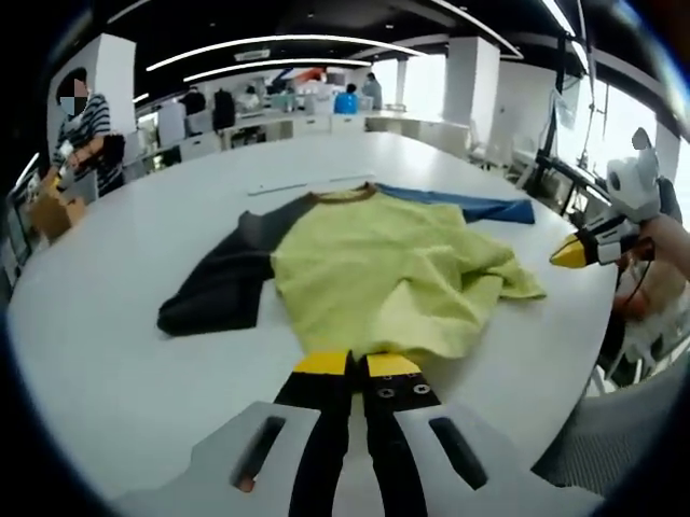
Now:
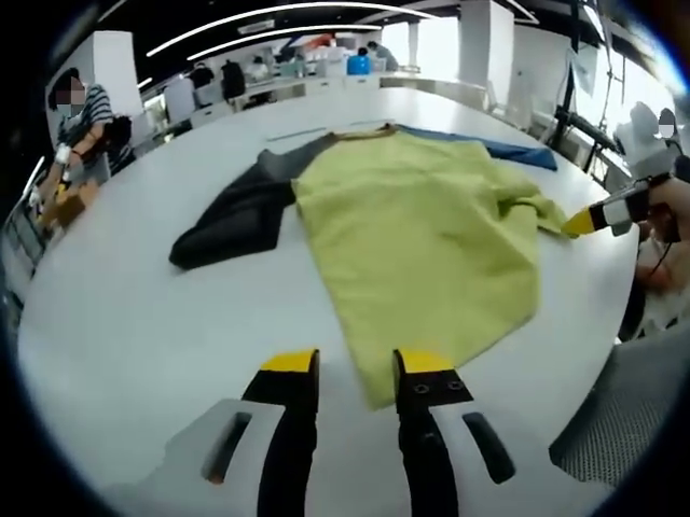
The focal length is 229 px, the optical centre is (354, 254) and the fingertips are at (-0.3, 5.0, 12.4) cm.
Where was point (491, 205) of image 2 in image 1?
[459, 283]
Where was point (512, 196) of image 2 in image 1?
[481, 267]
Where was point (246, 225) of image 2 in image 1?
[226, 301]
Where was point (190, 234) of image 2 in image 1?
[173, 303]
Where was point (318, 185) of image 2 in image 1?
[296, 255]
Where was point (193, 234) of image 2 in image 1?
[176, 304]
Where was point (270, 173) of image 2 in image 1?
[249, 241]
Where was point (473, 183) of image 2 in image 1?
[446, 256]
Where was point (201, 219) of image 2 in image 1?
[183, 285]
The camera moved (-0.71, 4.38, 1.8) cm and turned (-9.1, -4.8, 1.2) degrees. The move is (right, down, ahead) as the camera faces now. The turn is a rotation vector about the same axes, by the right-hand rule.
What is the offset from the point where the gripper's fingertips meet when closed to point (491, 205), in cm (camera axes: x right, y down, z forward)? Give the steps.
In image 1: (459, 283)
Lens distortion: too large to triangulate
Depth by eye ≈ 20.4 cm
Right of the camera ≈ 14.3 cm
Down from the camera ≈ -5.2 cm
Offset = (right, down, depth) - fingertips = (14.3, -5.2, 20.4) - (-0.3, 5.0, 12.4) = (14.6, -10.2, 8.0) cm
Is that point where the fingertips would close? no
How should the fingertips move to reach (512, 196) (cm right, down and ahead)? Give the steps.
In image 1: (481, 267)
Lens distortion: too large to triangulate
Depth by eye ≈ 22.9 cm
Right of the camera ≈ 19.8 cm
Down from the camera ≈ -7.3 cm
Offset = (right, down, depth) - fingertips = (19.8, -7.3, 22.9) - (-0.3, 5.0, 12.4) = (20.1, -12.3, 10.5) cm
Is that point where the fingertips would close? no
